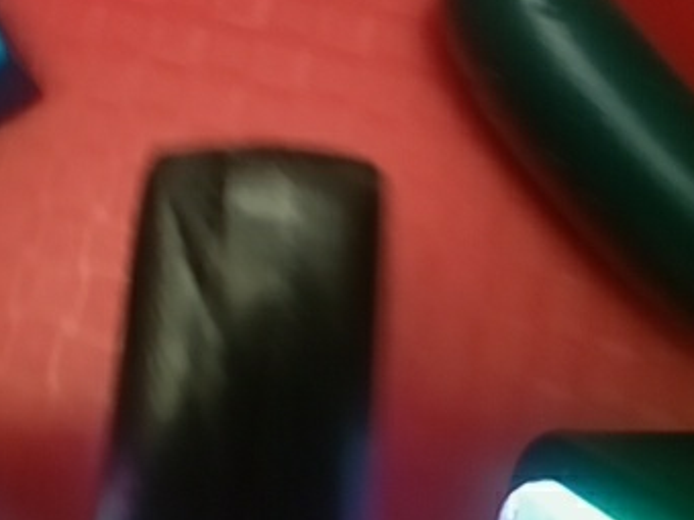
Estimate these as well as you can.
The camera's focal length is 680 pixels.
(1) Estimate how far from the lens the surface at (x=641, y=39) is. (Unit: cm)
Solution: 9.2 centimeters
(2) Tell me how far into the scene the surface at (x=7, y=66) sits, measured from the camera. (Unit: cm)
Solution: 8.4 centimeters
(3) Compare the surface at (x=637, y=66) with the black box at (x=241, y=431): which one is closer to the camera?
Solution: The black box at (x=241, y=431)
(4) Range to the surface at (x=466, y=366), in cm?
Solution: 10.3 centimeters
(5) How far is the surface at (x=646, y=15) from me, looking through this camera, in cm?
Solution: 10.6 centimeters
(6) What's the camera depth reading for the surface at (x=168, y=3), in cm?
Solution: 10.2 centimeters
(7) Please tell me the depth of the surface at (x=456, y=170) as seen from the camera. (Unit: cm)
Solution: 10.7 centimeters
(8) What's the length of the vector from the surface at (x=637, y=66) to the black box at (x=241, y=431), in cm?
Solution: 6.8 centimeters
